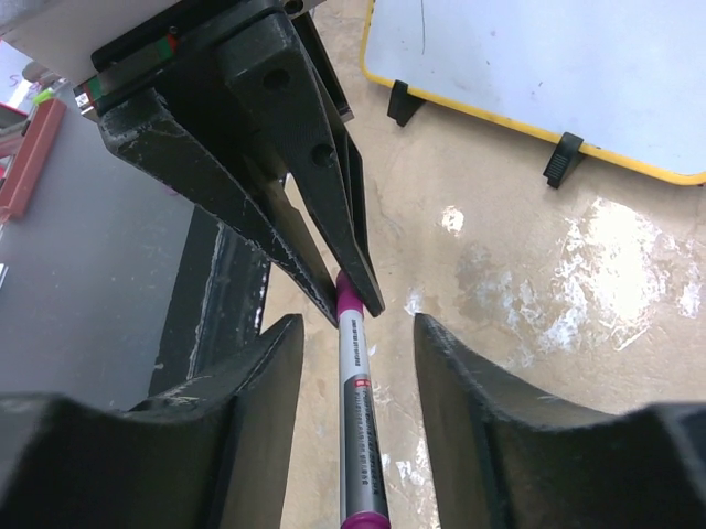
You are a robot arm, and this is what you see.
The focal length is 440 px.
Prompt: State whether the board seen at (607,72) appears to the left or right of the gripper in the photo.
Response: Right

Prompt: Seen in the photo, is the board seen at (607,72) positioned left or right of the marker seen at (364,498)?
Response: Right

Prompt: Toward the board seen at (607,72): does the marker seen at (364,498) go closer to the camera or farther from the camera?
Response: Farther

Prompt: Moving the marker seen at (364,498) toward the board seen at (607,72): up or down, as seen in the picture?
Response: Up

